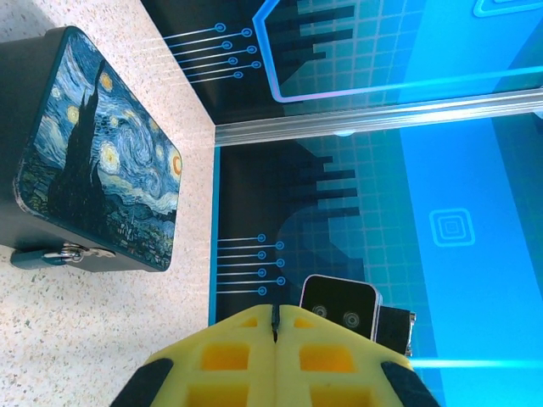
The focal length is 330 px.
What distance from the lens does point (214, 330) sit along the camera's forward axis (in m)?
0.075

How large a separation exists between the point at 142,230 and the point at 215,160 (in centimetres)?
51.1

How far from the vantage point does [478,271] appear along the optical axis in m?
0.618

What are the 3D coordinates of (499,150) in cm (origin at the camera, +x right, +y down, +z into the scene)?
(47.6, -11.0, 68.3)

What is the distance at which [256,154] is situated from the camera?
30.80 inches

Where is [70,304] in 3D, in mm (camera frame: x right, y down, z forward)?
(-174, 89, 284)

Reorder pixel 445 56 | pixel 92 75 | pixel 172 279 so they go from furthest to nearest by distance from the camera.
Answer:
pixel 445 56 > pixel 172 279 > pixel 92 75

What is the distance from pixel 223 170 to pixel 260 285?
0.281 meters

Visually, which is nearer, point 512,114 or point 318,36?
point 318,36

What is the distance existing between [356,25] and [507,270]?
51.8 centimetres

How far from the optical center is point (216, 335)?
7.3 cm

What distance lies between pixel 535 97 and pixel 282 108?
52.8cm

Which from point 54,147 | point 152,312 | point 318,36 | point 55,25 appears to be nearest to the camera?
point 54,147

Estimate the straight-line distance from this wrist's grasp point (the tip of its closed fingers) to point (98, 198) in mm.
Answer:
175

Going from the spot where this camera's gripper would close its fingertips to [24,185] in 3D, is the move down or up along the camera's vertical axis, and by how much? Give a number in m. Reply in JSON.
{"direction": "up", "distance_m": 0.043}

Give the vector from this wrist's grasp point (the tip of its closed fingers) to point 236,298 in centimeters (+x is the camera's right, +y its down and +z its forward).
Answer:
(-7.4, 16.3, 58.7)

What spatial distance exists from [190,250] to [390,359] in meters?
0.517

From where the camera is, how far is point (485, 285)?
0.608 meters

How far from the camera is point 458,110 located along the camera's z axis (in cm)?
70.3

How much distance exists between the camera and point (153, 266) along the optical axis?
0.284m

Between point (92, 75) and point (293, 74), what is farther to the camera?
point (293, 74)

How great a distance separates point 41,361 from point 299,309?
264 millimetres

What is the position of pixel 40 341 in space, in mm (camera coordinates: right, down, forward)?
(-178, 106, 251)

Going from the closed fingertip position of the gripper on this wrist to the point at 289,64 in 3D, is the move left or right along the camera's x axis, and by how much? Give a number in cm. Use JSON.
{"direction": "right", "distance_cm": 3.3}

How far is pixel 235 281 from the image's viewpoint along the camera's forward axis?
692 mm

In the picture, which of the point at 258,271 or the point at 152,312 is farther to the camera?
the point at 258,271

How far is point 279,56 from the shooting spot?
0.589m
